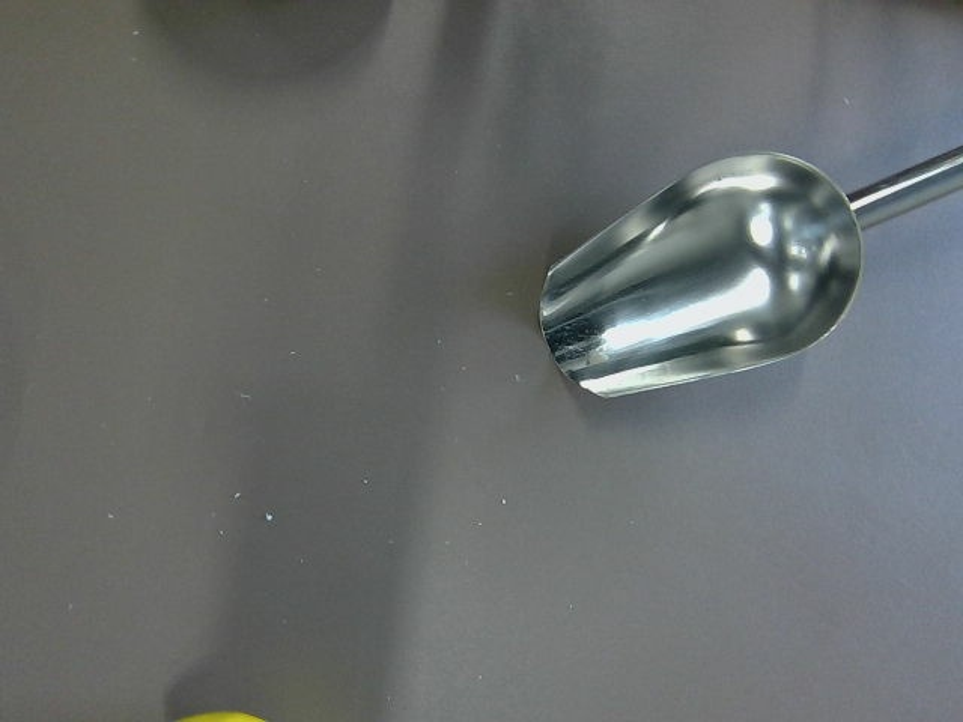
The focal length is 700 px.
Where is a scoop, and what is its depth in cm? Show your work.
Pixel: (730, 271)
Edge pixels: (732, 158), (782, 357)
Span in pixels = √((782 - 732)² + (357 - 158)²) = 205 px
True span ≈ 9.4 cm
Distance = focal length · true span / span in pixels = 700 · 9.4 / 205 = 32.1 cm
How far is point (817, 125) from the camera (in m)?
0.360
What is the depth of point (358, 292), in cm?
35.5
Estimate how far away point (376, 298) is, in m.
0.355
